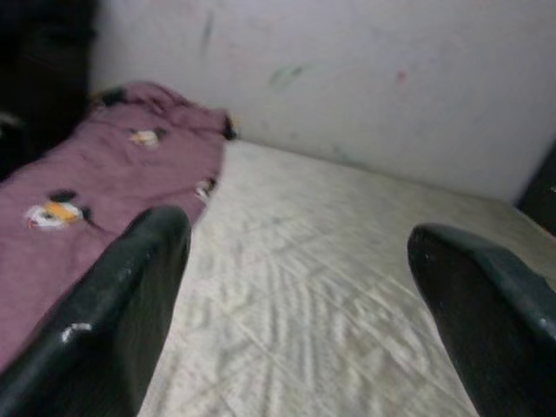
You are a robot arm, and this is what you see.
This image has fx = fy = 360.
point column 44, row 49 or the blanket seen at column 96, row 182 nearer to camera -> Pretty sure it's the blanket seen at column 96, row 182.
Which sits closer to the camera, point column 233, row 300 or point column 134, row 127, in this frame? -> Point column 233, row 300 sits closer.
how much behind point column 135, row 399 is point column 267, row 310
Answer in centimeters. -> 57.2 centimeters, approximately.
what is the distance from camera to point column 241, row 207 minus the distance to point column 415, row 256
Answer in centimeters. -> I'd say 84.7 centimeters.
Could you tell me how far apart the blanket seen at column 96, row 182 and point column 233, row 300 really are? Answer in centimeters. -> Just about 45.5 centimeters.
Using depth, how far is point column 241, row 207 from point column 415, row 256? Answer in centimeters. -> Roughly 85.9 centimeters.
